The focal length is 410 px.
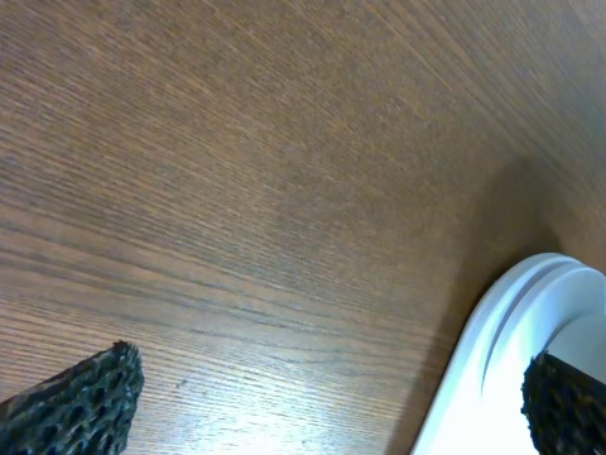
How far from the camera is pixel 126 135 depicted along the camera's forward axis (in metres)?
0.16

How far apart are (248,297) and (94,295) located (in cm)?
6.1

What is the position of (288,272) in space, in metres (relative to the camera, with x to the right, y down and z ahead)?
(-0.007, 0.021, 0.198)

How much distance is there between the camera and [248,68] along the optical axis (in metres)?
0.17

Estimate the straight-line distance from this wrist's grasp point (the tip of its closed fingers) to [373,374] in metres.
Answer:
0.15

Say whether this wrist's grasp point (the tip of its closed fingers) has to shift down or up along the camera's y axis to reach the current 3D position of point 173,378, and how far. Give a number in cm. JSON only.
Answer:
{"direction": "down", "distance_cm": 3.1}

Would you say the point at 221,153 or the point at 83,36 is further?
the point at 221,153

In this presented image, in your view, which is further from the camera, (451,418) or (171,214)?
(451,418)

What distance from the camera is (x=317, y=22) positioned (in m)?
0.18

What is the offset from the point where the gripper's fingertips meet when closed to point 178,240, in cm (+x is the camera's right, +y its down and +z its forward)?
(-5.8, -2.8, 7.8)

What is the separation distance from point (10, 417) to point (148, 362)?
0.375 ft

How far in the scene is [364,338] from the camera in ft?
0.74

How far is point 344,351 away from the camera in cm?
22.2

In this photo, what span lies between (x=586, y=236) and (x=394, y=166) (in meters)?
0.21

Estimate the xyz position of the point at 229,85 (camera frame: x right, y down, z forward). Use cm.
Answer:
(-3.0, -5.8, 17.0)

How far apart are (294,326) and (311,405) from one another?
4.8cm

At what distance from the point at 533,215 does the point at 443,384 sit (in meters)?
0.13

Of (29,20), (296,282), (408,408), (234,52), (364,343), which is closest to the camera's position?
(29,20)

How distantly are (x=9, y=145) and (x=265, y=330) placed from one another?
122 millimetres

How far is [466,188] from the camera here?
0.794 ft

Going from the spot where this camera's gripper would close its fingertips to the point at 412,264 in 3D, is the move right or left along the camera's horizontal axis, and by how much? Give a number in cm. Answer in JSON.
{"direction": "right", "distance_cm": 5.5}

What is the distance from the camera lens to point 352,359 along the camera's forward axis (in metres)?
0.23

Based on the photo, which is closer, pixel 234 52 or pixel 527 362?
pixel 234 52

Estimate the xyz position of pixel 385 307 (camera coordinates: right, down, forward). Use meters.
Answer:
(0.047, 0.045, 0.229)

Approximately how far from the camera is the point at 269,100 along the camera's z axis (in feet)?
0.58

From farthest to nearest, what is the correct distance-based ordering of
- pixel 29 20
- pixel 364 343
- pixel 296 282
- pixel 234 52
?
pixel 364 343 → pixel 296 282 → pixel 234 52 → pixel 29 20

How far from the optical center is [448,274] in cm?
24.8
